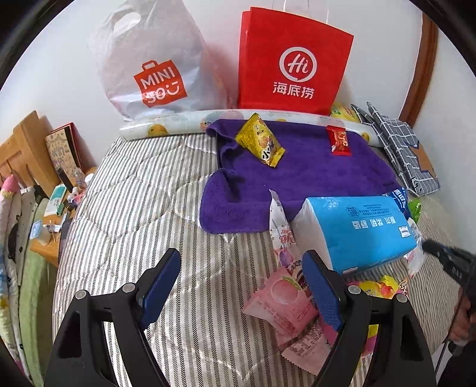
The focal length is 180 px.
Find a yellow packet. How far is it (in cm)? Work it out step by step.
Location: (260, 141)
Edges: (252, 154), (271, 131)
Size in the image = √((271 - 252)² + (154 - 131)²) = 30 px
Real size ≈ 4.9 cm
Depth = focal length × real size / size in the image = 180 × 4.9 / 30 = 29.4 cm
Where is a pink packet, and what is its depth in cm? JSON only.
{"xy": [280, 301], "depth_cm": 13.5}
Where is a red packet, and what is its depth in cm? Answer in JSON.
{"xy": [339, 140], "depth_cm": 33.4}
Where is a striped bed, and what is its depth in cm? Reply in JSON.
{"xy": [143, 208], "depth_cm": 22.4}
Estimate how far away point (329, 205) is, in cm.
17.4
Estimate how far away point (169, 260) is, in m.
0.093
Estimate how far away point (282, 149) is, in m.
0.320
